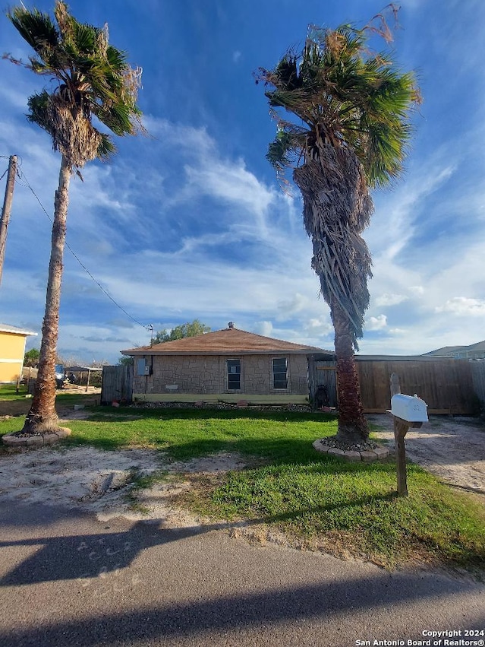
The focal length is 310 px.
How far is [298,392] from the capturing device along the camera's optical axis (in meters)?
13.8

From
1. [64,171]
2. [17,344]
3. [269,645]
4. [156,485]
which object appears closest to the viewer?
[269,645]

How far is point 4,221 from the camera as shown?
9.52 metres

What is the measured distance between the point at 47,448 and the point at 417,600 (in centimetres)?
716

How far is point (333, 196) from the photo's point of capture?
694 cm

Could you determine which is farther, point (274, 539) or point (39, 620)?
point (274, 539)

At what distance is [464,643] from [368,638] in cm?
63

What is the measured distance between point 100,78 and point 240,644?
10.9 meters

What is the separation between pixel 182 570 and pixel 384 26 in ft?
32.3

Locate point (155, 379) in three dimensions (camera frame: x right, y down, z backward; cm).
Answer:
(-414, 268, -1473)

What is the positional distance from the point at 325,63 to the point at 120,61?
212 inches

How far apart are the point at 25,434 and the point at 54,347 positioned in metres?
2.15

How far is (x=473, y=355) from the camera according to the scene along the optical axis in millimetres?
22102

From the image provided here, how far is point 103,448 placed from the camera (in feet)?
22.1

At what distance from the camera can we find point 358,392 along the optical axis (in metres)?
6.60

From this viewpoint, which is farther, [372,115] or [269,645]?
[372,115]

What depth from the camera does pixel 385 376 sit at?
1283 centimetres

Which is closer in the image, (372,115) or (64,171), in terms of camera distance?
(372,115)

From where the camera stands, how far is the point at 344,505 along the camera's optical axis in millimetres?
3827

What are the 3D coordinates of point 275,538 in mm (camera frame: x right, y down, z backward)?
(341, 2250, -3243)

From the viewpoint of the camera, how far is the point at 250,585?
8.38ft

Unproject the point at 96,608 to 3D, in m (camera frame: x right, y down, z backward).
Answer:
(-1.08, 2.10, -2.28)

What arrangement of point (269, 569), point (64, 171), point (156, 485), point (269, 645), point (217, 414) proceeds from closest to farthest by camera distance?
1. point (269, 645)
2. point (269, 569)
3. point (156, 485)
4. point (64, 171)
5. point (217, 414)
